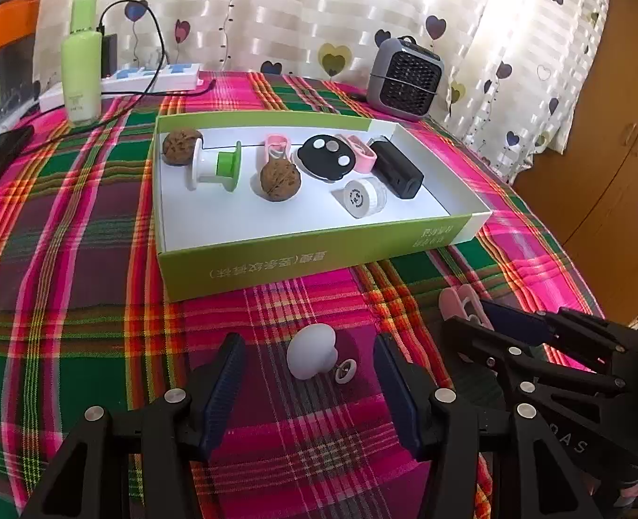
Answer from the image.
Find the distance between the white-and-green spool seen at (215, 166) and the camera.
Options: 17.5 centimetres | 9.3 centimetres | 32.9 centimetres | 4.9 centimetres
17.5 centimetres
How much more depth does the walnut seen at (182, 146) have than the white mushroom-shaped knob seen at (312, 357)?
Options: 2.1 centimetres | 13.9 centimetres | 7.4 centimetres | 3.9 centimetres
7.4 centimetres
What distance is the black block seen at (396, 169) from the camera at?
Options: 37.7 centimetres | 23.5 centimetres
23.5 centimetres
